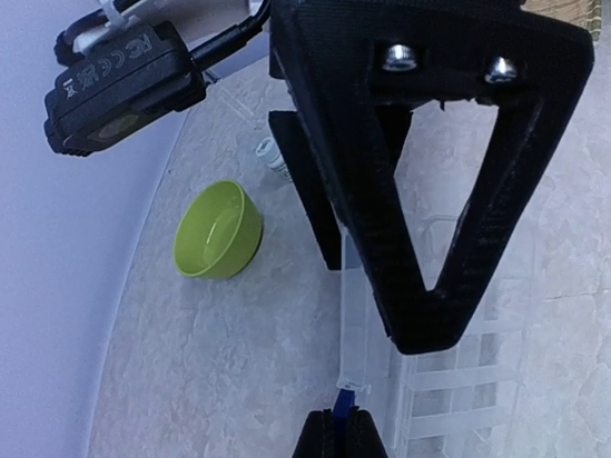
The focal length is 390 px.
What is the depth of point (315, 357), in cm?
31.4
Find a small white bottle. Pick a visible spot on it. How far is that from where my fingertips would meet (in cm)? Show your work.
Where the fingertips would meet: at (337, 426), depth ~ 9.4 cm
Small white bottle: at (268, 158), depth ~ 39.9 cm
Forward = object depth - fingertip depth = 39.9 - 9.4 = 30.5 cm
Right of the fingertips ~ -6.8 cm
Down from the fingertips ~ -12.7 cm
Total distance = sqrt(forward**2 + right**2 + down**2) = sqrt(30.5**2 + (-6.8)**2 + (-12.7)**2) = 33.7 cm
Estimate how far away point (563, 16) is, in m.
0.292
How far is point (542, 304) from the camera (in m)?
0.231
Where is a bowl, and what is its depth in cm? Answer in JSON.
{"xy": [218, 234], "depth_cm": 44.1}
